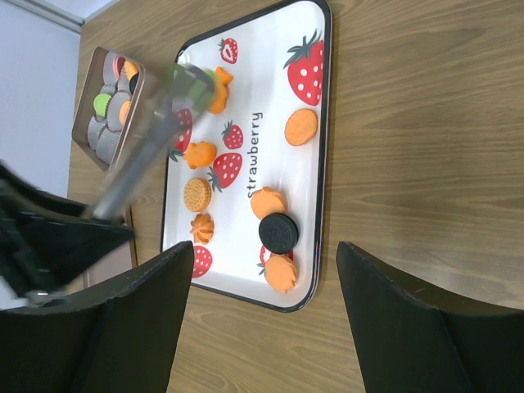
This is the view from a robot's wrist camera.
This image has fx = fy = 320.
If my eyes are on the small orange cookie @ [197, 190] and I'm where the camera is, should I glance left or right to spot the black cookie @ [277, 228]?
a. left
b. right
b
If you tore the picture into two strips with a vertical tear separating the small orange cookie @ [197, 190] from the black cookie @ [277, 228], which strip would the black cookie @ [277, 228] be on, the right or left strip?
a. right
b. left
a
